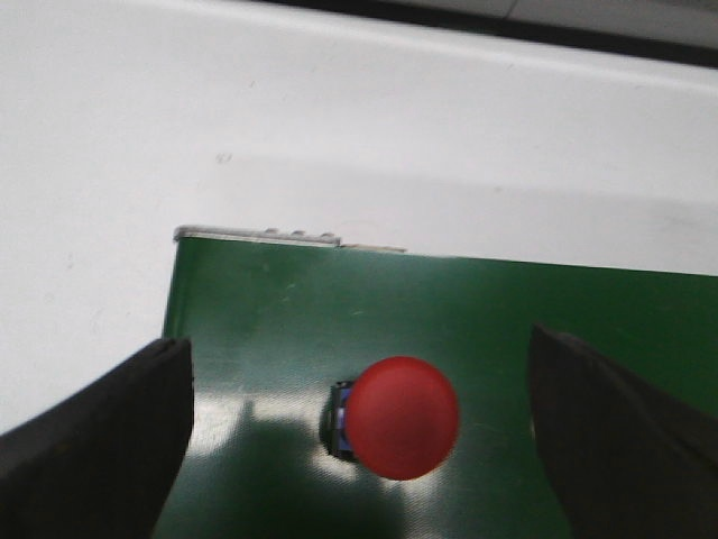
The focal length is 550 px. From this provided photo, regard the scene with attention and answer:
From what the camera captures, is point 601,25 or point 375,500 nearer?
point 375,500

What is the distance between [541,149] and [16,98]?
1.096 feet

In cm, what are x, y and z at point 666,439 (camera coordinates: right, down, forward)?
(4.1, 2.6, 7.4)

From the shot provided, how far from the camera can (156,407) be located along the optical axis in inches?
3.75

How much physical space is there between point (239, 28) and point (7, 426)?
27.4 centimetres

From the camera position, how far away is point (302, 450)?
0.237 m

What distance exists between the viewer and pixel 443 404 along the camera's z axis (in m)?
0.178

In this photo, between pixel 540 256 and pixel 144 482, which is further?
pixel 540 256

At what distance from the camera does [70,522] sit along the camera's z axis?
71mm

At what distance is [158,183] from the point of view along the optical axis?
0.330m

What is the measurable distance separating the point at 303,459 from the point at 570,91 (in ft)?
1.002

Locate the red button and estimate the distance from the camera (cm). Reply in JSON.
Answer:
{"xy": [401, 419], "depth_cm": 17.5}

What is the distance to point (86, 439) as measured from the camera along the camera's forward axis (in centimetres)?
7.5

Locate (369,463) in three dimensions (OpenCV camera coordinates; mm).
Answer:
(3, 68, 171)

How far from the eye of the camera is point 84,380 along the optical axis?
29.6 centimetres

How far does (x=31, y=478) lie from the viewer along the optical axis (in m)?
0.064

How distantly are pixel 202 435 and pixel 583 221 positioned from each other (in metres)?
0.262

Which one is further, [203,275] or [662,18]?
[662,18]
